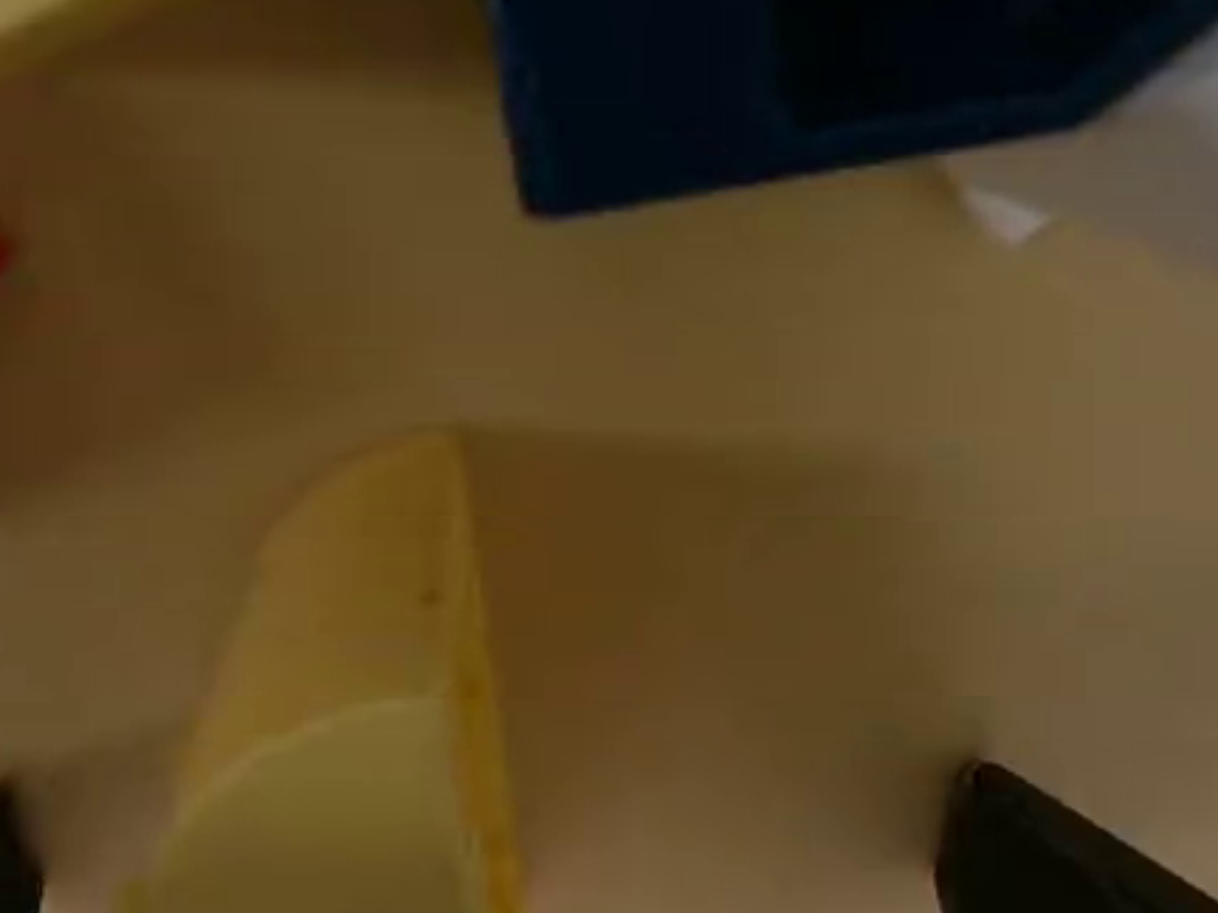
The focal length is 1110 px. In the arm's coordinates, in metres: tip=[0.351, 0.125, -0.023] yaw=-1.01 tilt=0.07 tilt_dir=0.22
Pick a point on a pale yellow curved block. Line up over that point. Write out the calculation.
Pale yellow curved block: pixel (345, 880)
Where the gripper would land: (483, 834)
Offset right in the image ≈ -0.008 m
Offset up in the image ≈ 0.027 m (as if seen from straight overhead; perspective puts the point's pixel below the landing spot)
Image right, in the arm's axes = (cos(yaw), sin(yaw)) = (cos(-1.01), sin(-1.01)) = (0.532, -0.847)
Image up, in the arm's axes = (-sin(yaw), cos(yaw)) = (0.847, 0.532)
Move = offset right * image right + offset up * image up = -0.008 * (0.532, -0.847) + 0.027 * (0.847, 0.532) = (0.019, 0.021) m
Target = tip + move = (0.351, 0.125) + (0.019, 0.021) = (0.370, 0.146) m
Distance to move = sqrt(0.019^2 + 0.021^2) = 0.028 m
Lined up before moving (within 0.02 m)? 0.028 >= 0.02, so no
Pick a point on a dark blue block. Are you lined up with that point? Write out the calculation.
Dark blue block: pixel (680, 4)
Where the gripper would land: (483, 834)
Offset right in the image ≈ 0.006 m
Offset up in the image ≈ 0.068 m
Image right, in the arm's axes = (cos(yaw), sin(yaw)) = (cos(-1.01), sin(-1.01)) = (0.532, -0.847)
Image up, in the arm's axes = (-sin(yaw), cos(yaw)) = (0.847, 0.532)
Move = offset right * image right + offset up * image up = 0.006 * (0.532, -0.847) + 0.068 * (0.847, 0.532) = (0.061, 0.031) m
Target = tip + move = (0.351, 0.125) + (0.061, 0.031) = (0.412, 0.156) m
Distance to move = sqrt(0.061^2 + 0.031^2) = 0.068 m
Lined up (within 0.02 m)? 0.068 >= 0.02, so no
